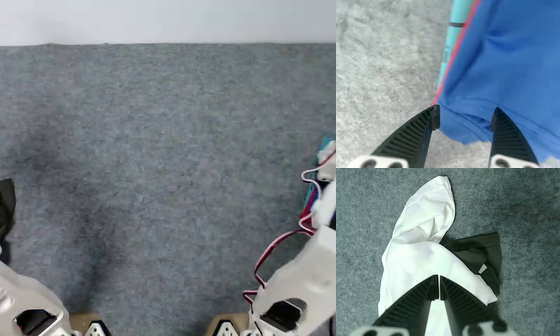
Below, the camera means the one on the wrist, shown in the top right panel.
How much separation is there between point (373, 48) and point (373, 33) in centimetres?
1.6

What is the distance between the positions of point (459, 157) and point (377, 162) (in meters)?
0.19

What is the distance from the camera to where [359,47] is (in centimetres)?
17.0

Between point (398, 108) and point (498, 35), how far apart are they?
5.84 inches

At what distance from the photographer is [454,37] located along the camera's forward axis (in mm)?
143

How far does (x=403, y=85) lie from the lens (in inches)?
7.45

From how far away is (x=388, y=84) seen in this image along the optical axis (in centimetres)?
18.9

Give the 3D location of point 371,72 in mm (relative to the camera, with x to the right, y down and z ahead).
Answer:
(-92, -13, 183)

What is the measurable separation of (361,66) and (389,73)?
0.103ft

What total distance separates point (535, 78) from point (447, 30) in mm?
95

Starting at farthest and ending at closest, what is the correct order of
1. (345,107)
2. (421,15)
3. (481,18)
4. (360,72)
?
(345,107) > (360,72) > (421,15) > (481,18)

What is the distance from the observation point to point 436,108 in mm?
127

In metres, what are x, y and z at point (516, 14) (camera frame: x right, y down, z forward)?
(0.054, -0.057, 0.130)

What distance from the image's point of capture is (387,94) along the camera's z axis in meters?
0.20

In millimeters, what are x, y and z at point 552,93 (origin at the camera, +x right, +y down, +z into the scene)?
(95, 9, 148)

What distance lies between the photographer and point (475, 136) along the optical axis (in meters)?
0.15

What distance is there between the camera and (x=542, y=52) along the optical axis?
13.8 cm

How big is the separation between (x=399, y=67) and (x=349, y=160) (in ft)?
0.65

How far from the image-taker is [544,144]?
159 mm

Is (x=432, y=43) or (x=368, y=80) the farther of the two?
(x=368, y=80)

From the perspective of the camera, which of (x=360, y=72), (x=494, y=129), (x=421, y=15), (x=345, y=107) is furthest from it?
(x=345, y=107)

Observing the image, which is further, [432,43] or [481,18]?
[432,43]
